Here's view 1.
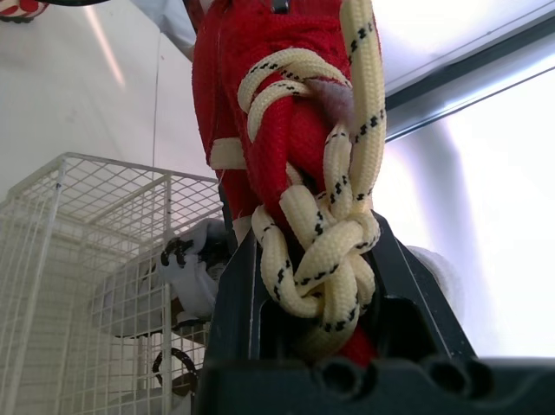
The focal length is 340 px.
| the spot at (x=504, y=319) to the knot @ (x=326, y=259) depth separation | 67 cm |
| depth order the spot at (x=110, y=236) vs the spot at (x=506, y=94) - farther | The spot at (x=506, y=94) |
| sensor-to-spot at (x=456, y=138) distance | 86 cm |
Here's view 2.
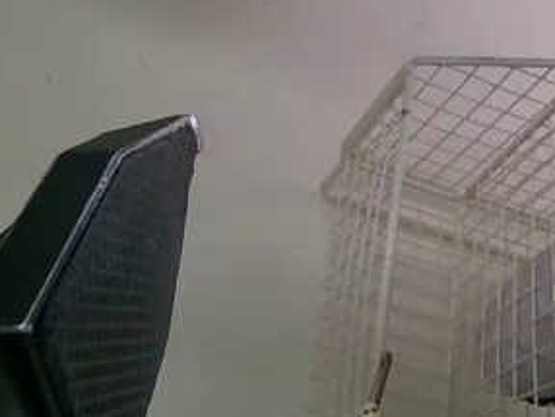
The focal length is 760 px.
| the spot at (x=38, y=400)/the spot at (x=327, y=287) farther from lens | The spot at (x=327, y=287) |
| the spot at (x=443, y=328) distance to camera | 36 cm |
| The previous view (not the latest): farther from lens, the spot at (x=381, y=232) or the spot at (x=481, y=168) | The spot at (x=481, y=168) |
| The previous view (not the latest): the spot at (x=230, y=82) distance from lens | 8 cm |
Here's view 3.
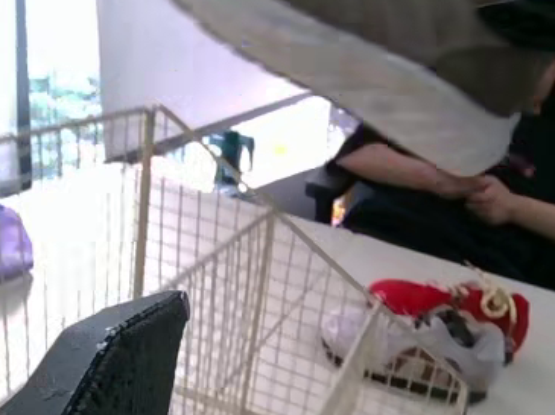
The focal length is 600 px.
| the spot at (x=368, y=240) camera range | 79 cm |
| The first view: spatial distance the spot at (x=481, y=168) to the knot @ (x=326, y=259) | 92 cm |
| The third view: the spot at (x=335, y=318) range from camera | 56 cm |
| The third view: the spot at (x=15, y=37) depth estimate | 108 cm |
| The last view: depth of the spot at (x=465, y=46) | 29 cm |
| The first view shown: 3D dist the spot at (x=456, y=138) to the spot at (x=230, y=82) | 92 cm |
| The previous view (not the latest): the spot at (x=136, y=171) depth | 8 cm |
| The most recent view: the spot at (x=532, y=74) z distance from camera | 31 cm |
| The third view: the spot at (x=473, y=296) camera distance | 57 cm |
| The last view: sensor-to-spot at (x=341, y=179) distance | 131 cm |
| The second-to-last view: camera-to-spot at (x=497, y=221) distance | 40 cm |
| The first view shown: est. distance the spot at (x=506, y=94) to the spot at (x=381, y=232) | 96 cm |
